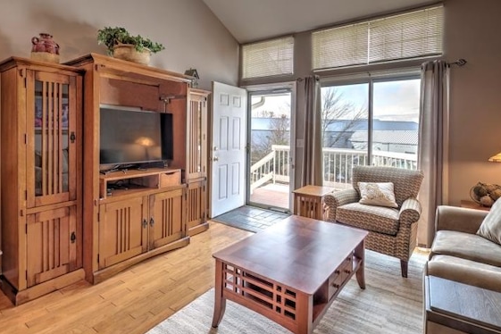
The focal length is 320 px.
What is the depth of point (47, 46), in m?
2.514
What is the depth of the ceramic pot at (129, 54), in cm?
288.5
